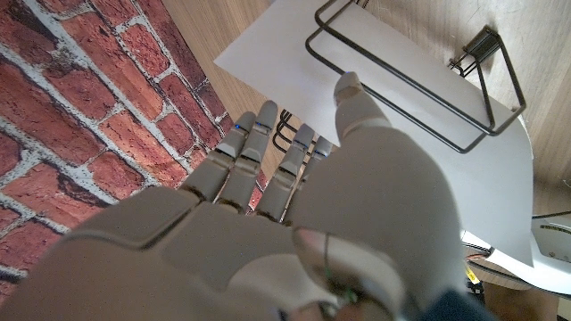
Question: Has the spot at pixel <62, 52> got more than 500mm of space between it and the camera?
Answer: No

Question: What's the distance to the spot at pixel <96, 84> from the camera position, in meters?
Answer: Close to 0.345m.

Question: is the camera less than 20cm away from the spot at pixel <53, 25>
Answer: No

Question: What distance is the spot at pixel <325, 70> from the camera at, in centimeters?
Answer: Depth: 17.0cm.

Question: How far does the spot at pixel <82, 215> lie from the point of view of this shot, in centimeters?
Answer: Estimated at 32.5cm.

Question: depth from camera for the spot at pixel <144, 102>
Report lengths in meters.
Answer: Maybe 0.404m.

